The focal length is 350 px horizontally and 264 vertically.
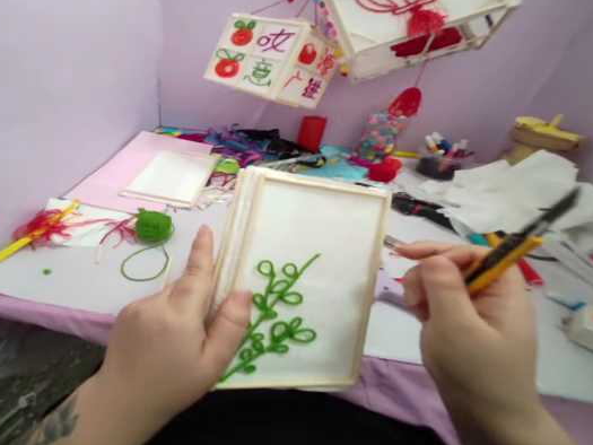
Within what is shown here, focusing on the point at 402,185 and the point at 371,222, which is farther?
the point at 402,185

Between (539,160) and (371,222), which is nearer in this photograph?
(371,222)

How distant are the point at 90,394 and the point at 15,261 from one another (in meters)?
0.275

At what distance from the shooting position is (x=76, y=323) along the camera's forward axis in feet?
1.178

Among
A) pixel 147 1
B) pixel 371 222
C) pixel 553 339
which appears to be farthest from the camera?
pixel 147 1

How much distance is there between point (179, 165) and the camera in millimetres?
617

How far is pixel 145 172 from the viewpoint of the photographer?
582 mm

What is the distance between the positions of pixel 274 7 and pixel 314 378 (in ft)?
2.367

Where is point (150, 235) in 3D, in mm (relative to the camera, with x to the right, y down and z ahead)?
(-187, 24, 445)

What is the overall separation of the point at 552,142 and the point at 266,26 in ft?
1.659

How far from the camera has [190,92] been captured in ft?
2.509

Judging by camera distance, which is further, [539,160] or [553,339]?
[539,160]

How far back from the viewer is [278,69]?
504 mm

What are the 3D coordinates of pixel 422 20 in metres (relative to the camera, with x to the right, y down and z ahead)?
(0.159, -0.333, 0.424)

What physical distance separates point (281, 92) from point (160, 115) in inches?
16.18

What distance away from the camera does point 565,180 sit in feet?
1.982

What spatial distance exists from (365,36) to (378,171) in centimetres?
34.1

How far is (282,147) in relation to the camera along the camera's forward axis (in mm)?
753

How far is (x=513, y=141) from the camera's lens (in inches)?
26.00

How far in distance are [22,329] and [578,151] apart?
0.870 metres

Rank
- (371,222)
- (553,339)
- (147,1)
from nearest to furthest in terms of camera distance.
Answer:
(371,222)
(553,339)
(147,1)

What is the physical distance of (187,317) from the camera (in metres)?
0.222

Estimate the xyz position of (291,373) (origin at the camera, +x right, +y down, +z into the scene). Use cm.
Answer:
(-0.8, 14.0, 29.2)
